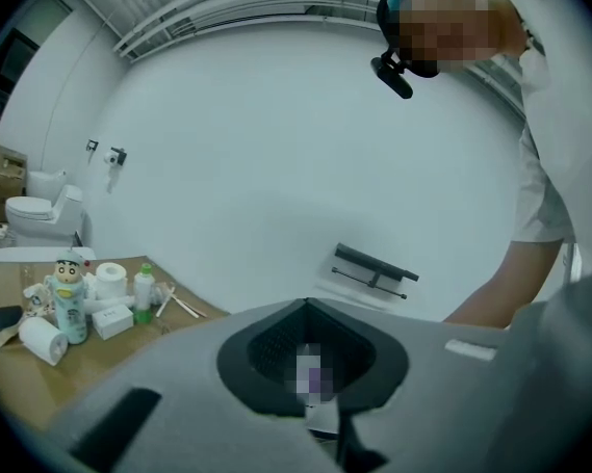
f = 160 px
Q: Please tell me whether the spot at <160, 289> or the spot at <224, 193> is farther from the camera. Return JSON.
A: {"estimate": "spot at <224, 193>"}
Q: If I drew a straight line from the spot at <258, 266> to the spot at <211, 257>, how long would it be in m? Return JSON.
A: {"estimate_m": 0.220}
Q: Work out how far the spot at <211, 257> is from the camera's viewpoint. Give it in m. Return JSON.
A: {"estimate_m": 0.636}
Q: Tell me the distance between the spot at <410, 140> and the spot at <221, 152>. Give it in m. Return JSON.
A: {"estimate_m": 0.870}
Q: what is distance of the spot at <410, 140> to the camera
Give it in m. Return JSON.
A: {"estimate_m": 0.523}
Q: Estimate depth: the spot at <258, 266>. Give it in m. Return JSON.
A: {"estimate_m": 0.605}
Q: From this vantage point, how far off is the spot at <278, 290> in m? Return JSON.
A: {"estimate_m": 0.595}
Q: Is the spot at <221, 152> nearer than 0.3 meters to the camera or not? Return JSON.
A: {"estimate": false}
